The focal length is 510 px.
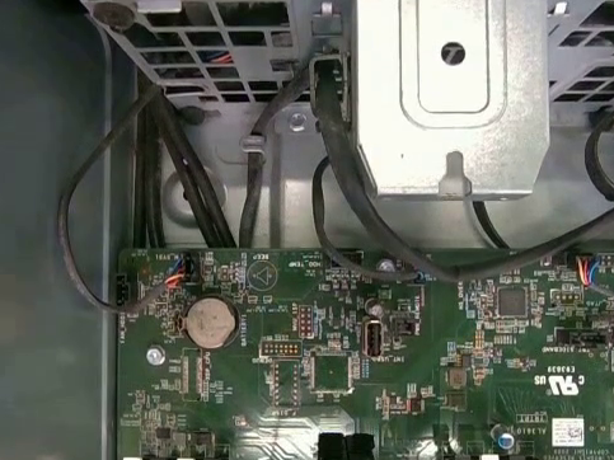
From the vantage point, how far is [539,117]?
0.126 m

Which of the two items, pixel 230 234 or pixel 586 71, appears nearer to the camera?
pixel 586 71

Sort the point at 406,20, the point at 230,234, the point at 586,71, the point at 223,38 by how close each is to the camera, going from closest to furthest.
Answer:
the point at 406,20 → the point at 223,38 → the point at 586,71 → the point at 230,234

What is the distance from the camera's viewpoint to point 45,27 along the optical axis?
164 millimetres

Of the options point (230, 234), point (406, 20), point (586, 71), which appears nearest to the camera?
point (406, 20)

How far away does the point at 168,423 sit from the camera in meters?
0.203

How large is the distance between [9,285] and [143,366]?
7.8 cm

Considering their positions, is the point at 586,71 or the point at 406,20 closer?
the point at 406,20

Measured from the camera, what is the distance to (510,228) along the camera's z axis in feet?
0.714

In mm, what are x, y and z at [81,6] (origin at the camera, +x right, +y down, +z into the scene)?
(-78, -77, 180)

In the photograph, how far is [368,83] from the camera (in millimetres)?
128

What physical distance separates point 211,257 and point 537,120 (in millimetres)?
133

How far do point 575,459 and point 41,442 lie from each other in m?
0.198

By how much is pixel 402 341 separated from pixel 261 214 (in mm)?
82

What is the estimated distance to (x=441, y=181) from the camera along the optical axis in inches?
5.00

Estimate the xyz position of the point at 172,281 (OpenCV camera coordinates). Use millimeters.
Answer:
(-50, 19, 188)

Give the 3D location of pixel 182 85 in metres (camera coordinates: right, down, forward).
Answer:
(-0.048, -0.055, 0.198)

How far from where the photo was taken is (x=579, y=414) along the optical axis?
197 millimetres

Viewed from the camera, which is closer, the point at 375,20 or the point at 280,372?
the point at 375,20

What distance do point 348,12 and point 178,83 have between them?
0.082 metres

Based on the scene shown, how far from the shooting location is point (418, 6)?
13.0 centimetres

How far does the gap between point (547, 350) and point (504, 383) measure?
0.022 metres

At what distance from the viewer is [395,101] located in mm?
128
